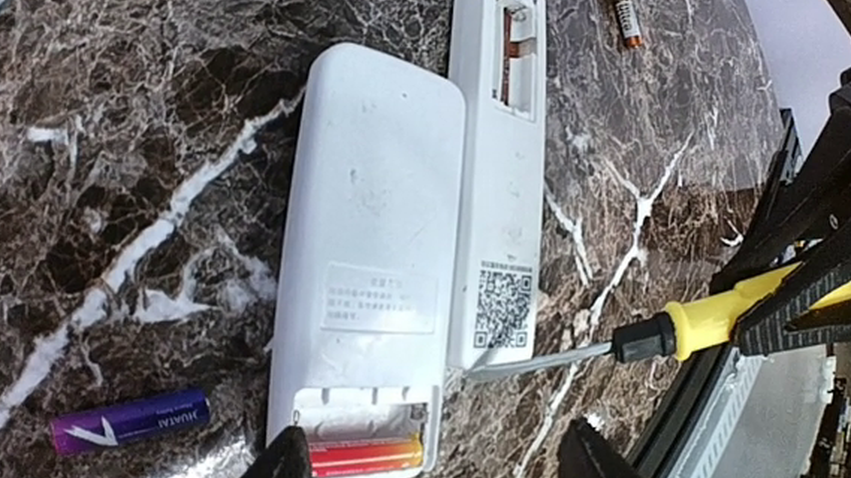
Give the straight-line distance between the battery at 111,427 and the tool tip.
~7.9 cm
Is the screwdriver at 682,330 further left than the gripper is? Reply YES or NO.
NO
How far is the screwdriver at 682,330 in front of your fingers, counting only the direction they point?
~4.4 cm
